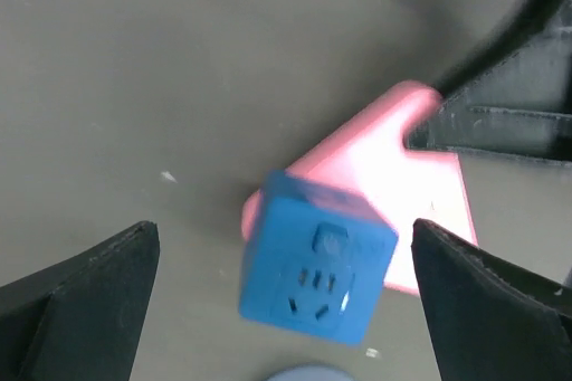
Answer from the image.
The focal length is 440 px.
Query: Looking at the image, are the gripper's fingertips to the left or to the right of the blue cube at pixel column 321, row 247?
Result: left
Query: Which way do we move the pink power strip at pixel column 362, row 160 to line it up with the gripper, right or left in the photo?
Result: left
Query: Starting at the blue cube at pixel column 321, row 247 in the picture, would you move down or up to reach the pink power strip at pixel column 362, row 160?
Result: up
